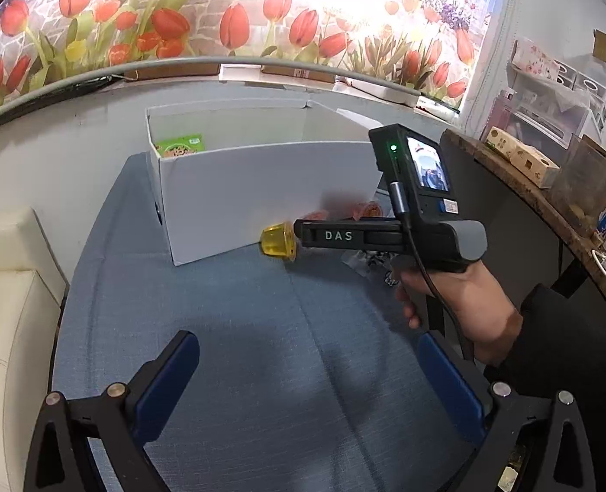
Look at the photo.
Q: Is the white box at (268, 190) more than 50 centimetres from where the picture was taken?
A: no
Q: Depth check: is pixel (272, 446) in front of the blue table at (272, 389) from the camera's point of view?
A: yes
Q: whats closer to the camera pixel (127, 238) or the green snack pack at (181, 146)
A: pixel (127, 238)
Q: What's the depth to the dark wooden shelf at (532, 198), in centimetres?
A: 45.2
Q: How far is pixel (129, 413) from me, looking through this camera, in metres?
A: 0.055
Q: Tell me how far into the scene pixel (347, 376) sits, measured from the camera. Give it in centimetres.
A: 20.5
